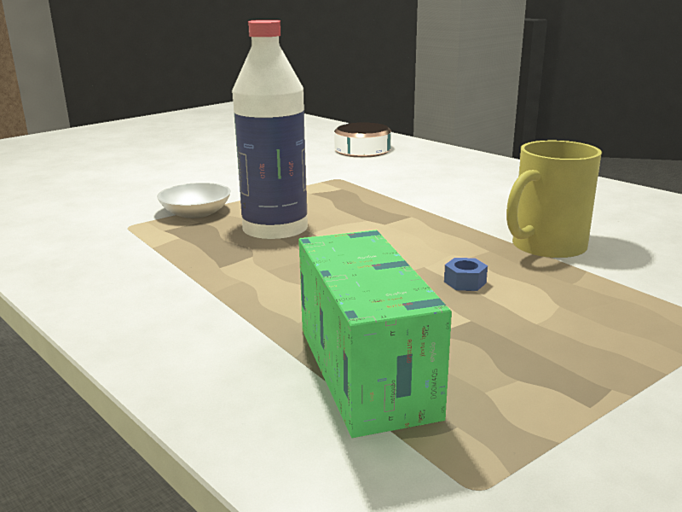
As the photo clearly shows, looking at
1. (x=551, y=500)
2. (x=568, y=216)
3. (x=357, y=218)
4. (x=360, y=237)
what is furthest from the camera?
(x=357, y=218)

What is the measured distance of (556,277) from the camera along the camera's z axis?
59.9 cm

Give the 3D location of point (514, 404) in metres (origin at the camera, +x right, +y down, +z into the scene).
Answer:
(0.110, 0.094, 0.427)

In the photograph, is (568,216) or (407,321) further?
(568,216)

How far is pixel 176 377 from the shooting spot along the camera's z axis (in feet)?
1.510

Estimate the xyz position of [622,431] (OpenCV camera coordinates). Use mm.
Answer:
(168, 104, 402)

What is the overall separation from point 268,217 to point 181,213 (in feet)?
0.375

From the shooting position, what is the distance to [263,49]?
63.9 cm

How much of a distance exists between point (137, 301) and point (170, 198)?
0.774 feet

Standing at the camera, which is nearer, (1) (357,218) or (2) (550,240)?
(2) (550,240)

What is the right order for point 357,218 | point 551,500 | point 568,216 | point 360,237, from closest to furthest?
1. point 551,500
2. point 360,237
3. point 568,216
4. point 357,218

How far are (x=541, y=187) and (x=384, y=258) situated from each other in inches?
9.39

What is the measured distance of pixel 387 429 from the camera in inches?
15.83

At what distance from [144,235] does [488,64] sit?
5.730 feet

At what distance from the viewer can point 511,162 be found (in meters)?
0.950

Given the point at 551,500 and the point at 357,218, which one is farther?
the point at 357,218

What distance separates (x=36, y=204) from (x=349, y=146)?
0.425 metres

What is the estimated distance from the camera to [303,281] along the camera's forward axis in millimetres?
486

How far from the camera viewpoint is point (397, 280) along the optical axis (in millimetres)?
419

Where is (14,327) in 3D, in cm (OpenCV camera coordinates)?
(-28.0, 6.1, 57.8)

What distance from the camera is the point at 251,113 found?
2.116ft

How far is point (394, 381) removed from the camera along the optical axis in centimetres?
39.0

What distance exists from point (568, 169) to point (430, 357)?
297mm
